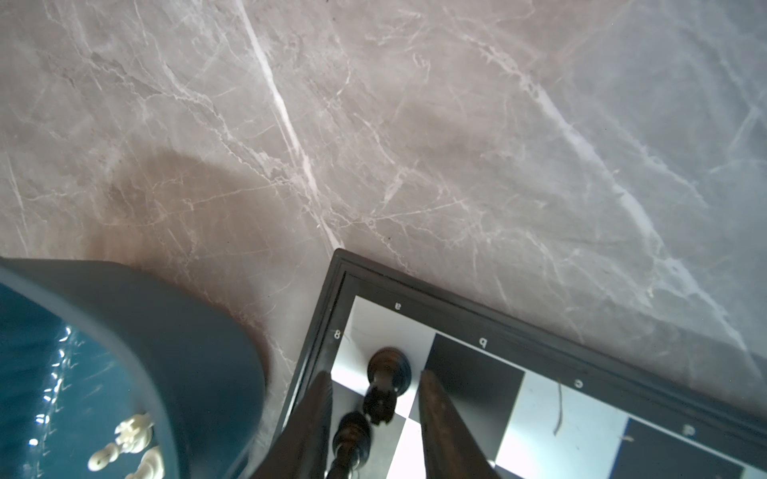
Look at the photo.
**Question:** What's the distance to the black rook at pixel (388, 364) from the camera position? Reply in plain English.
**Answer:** The black rook at pixel (388, 364) sits about 10.5 centimetres away.

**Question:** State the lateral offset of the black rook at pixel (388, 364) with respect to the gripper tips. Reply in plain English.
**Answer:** Probably 0.6 centimetres to the right.

